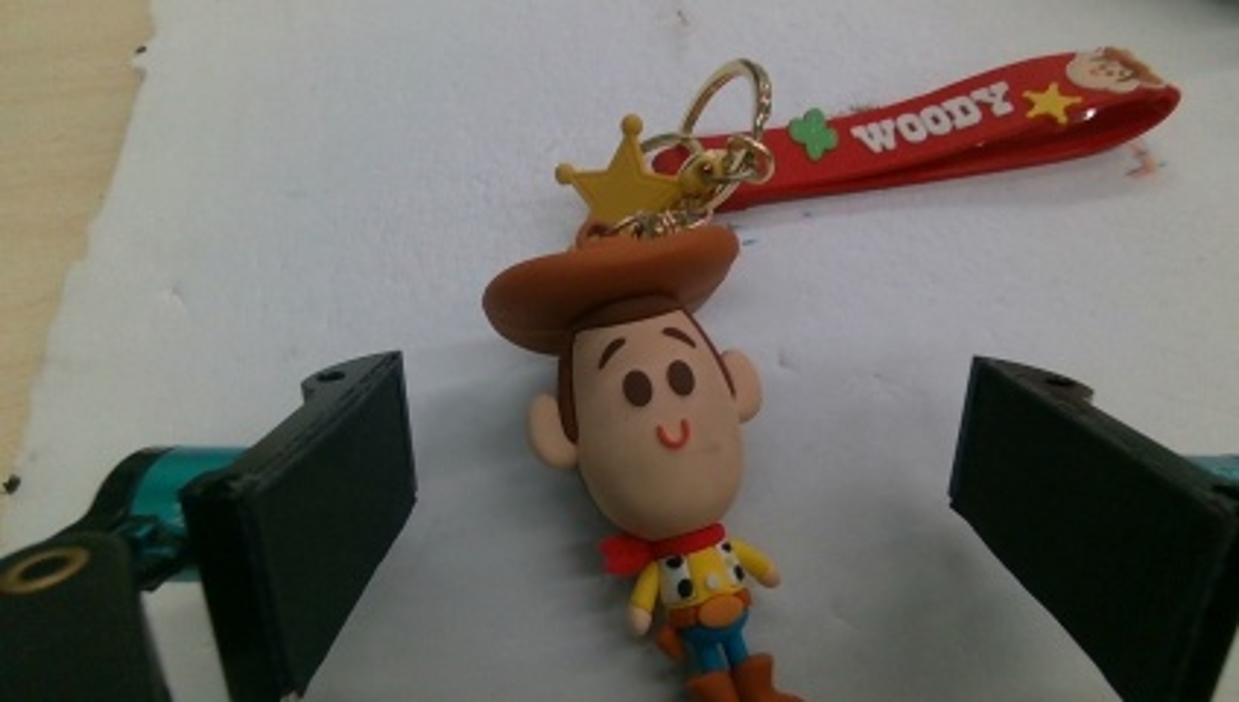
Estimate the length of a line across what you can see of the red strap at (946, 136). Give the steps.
Real span ≈ 1.8 cm
Endpoints: (938, 93), (954, 176)
Span in the image = √((954 - 938)² + (176 - 93)²) = 85 px
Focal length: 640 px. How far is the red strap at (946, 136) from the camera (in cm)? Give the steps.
Distance from the camera = focal length · real span / span in the image = 640 · 1.8 / 85 = 13.6 cm
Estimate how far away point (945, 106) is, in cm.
13.5
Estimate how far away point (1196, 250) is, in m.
0.129
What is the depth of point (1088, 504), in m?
0.068
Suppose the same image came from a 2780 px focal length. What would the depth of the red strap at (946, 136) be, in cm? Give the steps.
Distance from the camera = focal length · real span / span in the image = 2780 · 1.8 / 85 = 58.9 cm
